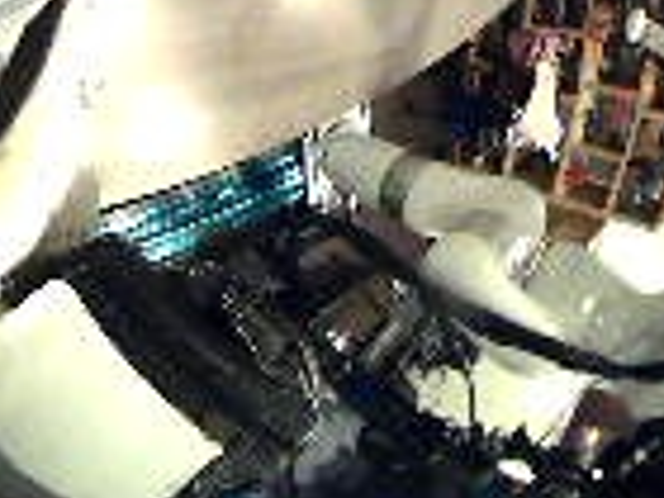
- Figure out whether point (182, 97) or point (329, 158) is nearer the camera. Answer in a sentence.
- Comparing point (329, 158) with point (182, 97), the nearer to the camera is point (182, 97).
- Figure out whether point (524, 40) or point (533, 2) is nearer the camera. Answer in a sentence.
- Comparing point (533, 2) with point (524, 40), the nearer to the camera is point (524, 40).
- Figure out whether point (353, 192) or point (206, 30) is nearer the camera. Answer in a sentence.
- Comparing point (206, 30) with point (353, 192), the nearer to the camera is point (206, 30).
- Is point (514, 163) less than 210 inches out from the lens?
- yes
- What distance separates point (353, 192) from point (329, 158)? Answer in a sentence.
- Taking depth into account, point (353, 192) and point (329, 158) are 2.4 inches apart.
